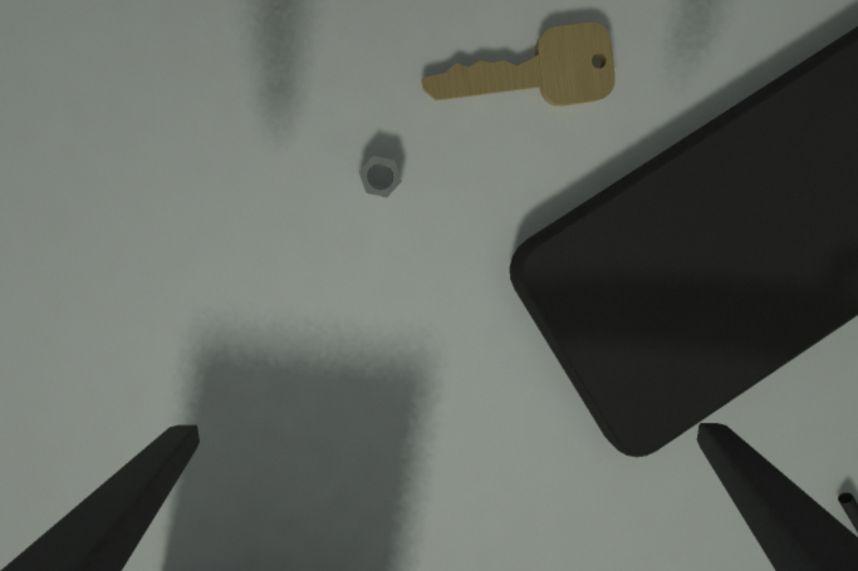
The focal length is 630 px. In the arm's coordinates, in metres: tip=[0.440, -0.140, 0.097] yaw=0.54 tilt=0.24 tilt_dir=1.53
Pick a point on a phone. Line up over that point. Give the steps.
Phone: at (766, 225)
Going straight down, the gripper lands at: (423, 359)
Offset right in the picture ~ 0.094 m
Offset up in the picture ~ 0.037 m
Picture right, in the arm's axes = (cos(yaw), sin(yaw)) = (cos(0.54), sin(0.54)) = (0.858, 0.514)
Picture up, in the arm's axes = (-sin(yaw), cos(yaw)) = (-0.514, 0.858)
Move = offset right * picture right + offset up * picture up = 0.094 * (0.858, 0.514) + 0.037 * (-0.514, 0.858) = (0.062, 0.080) m
New position = tip + move = (0.440, -0.140) + (0.062, 0.080) = (0.502, -0.060) m
Distance to move = sqrt(0.062**2 + 0.080**2) = 0.101 m
Lined up before moving (within 0.02 m)? 0.101 >= 0.02, so no
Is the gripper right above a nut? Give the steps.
Nut: at (390, 166)
Going straight down, the gripper lands at: (423, 359)
Offset right in the picture ~ -0.009 m
Offset up in the picture ~ 0.052 m
Picture right, in the arm's axes = (cos(yaw), sin(yaw)) = (cos(0.54), sin(0.54)) = (0.858, 0.514)
Picture up, in the arm's axes = (-sin(yaw), cos(yaw)) = (-0.514, 0.858)
Move = offset right * picture right + offset up * picture up = -0.009 * (0.858, 0.514) + 0.052 * (-0.514, 0.858) = (-0.034, 0.040) m
New position = tip + move = (0.440, -0.140) + (-0.034, 0.040) = (0.406, -0.100) m
Distance to move = sqrt((-0.034)**2 + 0.040**2) = 0.052 m
Lined up (within 0.02 m)? 0.052 >= 0.02, so no
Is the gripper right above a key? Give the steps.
Key: at (545, 70)
Going straight down, the gripper lands at: (423, 359)
Offset right in the picture ~ 0.032 m
Offset up in the picture ~ 0.077 m
Picture right, in the arm's axes = (cos(yaw), sin(yaw)) = (cos(0.54), sin(0.54)) = (0.858, 0.514)
Picture up, in the arm's axes = (-sin(yaw), cos(yaw)) = (-0.514, 0.858)
Move = offset right * picture right + offset up * picture up = 0.032 * (0.858, 0.514) + 0.077 * (-0.514, 0.858) = (-0.012, 0.083) m
New position = tip + move = (0.440, -0.140) + (-0.012, 0.083) = (0.428, -0.057) m
Distance to move = sqrt((-0.012)**2 + 0.083**2) = 0.084 m
Lined up (within 0.02 m)? 0.084 >= 0.02, so no
